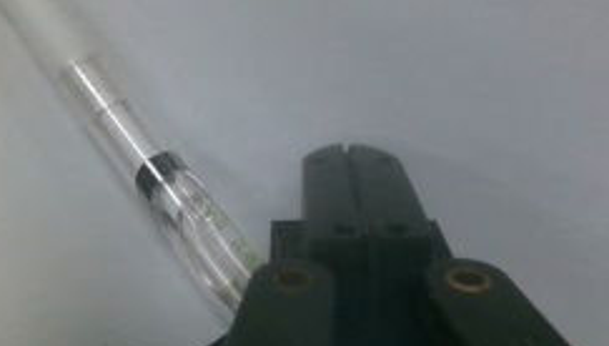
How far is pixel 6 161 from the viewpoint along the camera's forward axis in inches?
4.63

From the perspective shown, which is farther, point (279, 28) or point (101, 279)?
point (279, 28)

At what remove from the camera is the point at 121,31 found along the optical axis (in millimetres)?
129

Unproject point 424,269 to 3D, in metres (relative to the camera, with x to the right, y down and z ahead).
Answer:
(0.017, 0.013, 0.076)

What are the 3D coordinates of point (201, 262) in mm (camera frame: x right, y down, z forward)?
(-19, 16, 100)

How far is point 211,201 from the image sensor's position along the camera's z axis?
0.374 ft

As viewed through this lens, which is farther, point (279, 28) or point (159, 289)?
point (279, 28)

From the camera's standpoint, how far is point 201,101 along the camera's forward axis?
0.123 m

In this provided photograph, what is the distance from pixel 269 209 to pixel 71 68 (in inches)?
2.27

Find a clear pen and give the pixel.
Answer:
(96,101)

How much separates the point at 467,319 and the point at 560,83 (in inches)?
3.23

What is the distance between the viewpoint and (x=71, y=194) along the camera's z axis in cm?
11.5

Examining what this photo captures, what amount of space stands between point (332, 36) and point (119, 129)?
2.10 inches

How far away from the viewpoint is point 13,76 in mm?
125

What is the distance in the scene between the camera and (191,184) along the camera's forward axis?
0.376 ft

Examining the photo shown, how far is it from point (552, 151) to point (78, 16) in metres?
0.114

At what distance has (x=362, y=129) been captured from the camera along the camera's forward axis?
0.121 m
